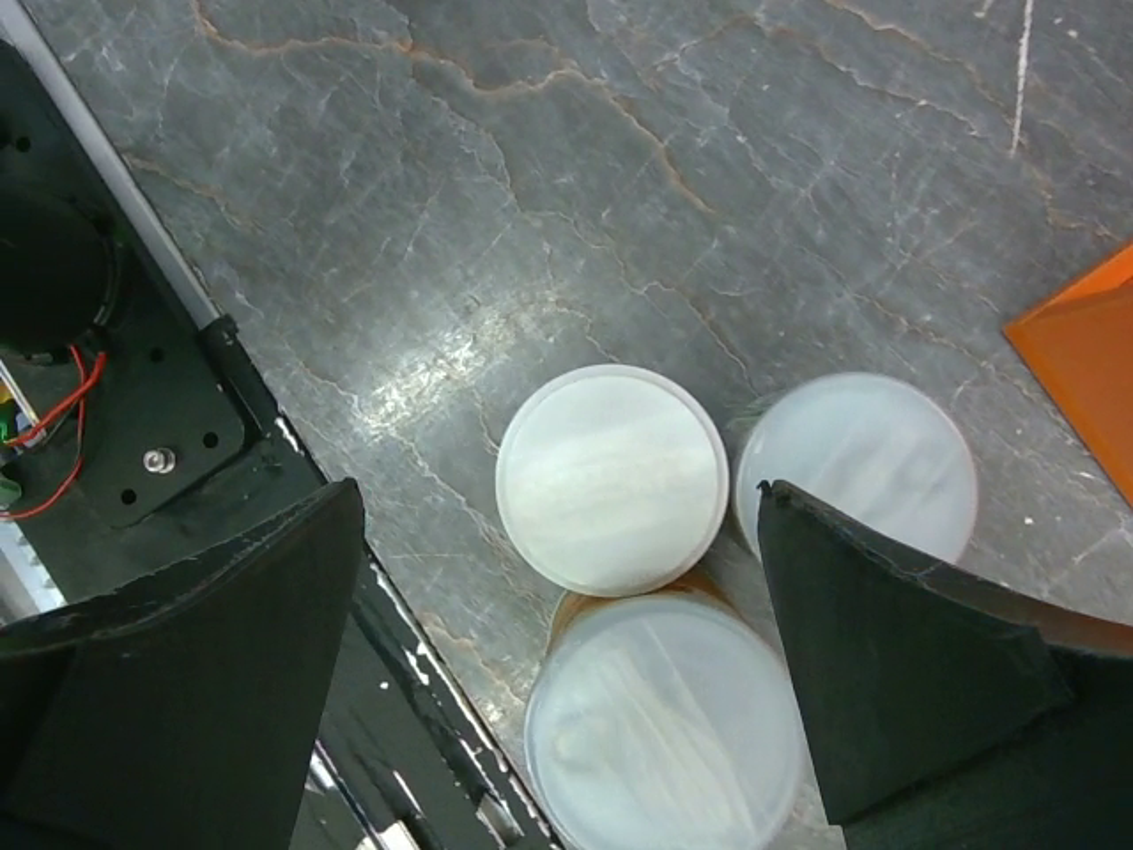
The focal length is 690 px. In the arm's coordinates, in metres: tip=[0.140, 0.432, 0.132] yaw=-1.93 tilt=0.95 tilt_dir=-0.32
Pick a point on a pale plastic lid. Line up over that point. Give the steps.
Pale plastic lid: pixel (611, 468)
Where the gripper would land: (568, 496)
Gap right in the image ≈ 0.012 m
Gap up in the image ≈ 0.008 m
Image right, in the arm's axes = (cos(yaw), sin(yaw)) = (cos(-1.93), sin(-1.93)) = (-0.352, -0.936)
Image up, in the arm's axes = (-sin(yaw), cos(yaw)) = (0.936, -0.352)
Move = gap right × image right + gap up × image up = 0.012 × (-0.352, -0.936) + 0.008 × (0.936, -0.352) = (0.003, -0.014) m
Target = tip + move = (0.140, 0.432) + (0.003, -0.014) = (0.143, 0.418) m
Distance to move = √(0.003² + (-0.014)²) = 0.014 m
Lined up before moving (within 0.02 m)? 0.014 < 0.02, so yes
